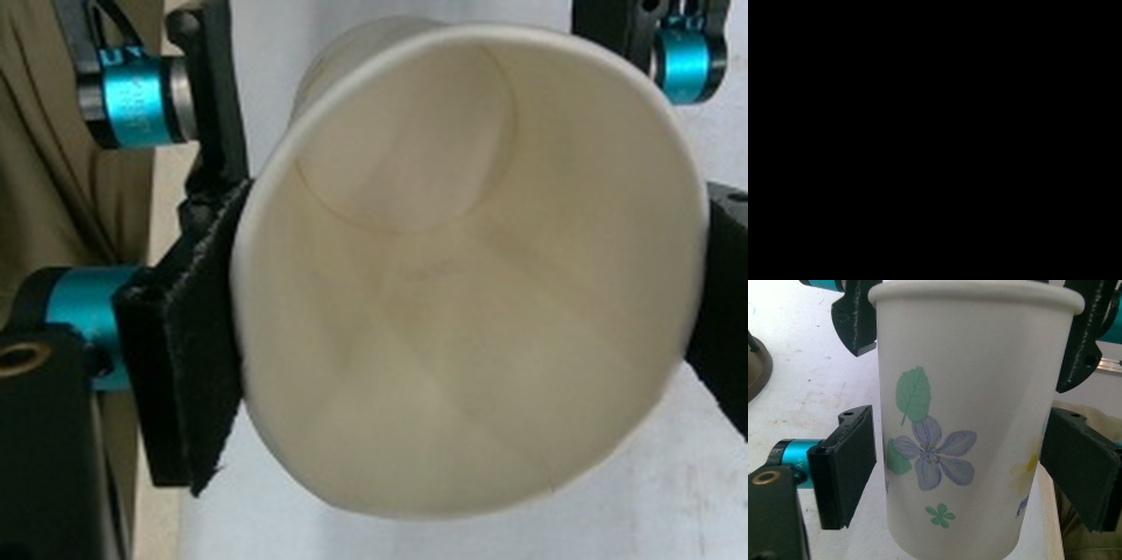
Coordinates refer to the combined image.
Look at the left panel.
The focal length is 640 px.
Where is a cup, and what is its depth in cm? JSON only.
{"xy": [453, 359], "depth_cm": 12.0}
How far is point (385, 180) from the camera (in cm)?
15.1
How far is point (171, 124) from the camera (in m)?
0.117
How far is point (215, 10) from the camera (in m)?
0.114
